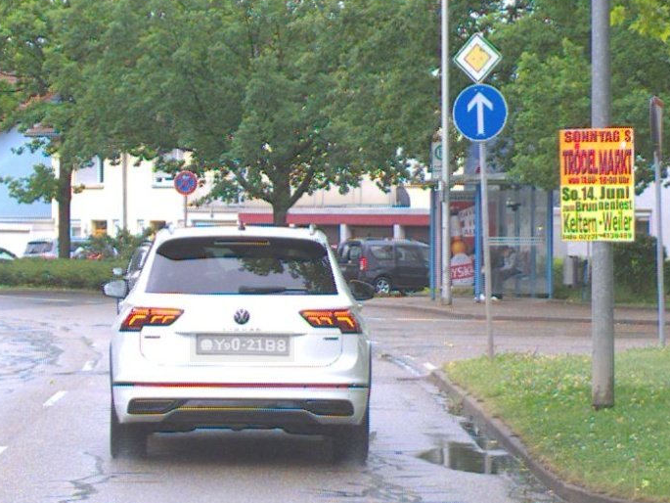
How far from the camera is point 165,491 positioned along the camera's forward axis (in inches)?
809

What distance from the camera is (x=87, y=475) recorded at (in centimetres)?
2201

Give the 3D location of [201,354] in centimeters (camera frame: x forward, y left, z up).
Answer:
(2222, 89, -68)

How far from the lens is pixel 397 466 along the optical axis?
73.6 feet

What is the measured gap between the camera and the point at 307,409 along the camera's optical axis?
22.2 meters

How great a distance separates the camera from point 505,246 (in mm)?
65014

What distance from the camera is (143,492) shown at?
20464 millimetres

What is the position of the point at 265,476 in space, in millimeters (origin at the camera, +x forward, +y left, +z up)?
(22369, 461, -1490)

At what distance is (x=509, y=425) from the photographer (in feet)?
90.8

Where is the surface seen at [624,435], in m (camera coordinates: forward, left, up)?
(23.67, -2.04, -1.29)

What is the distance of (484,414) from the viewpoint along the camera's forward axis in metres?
28.4

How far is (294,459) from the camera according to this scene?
2376 centimetres
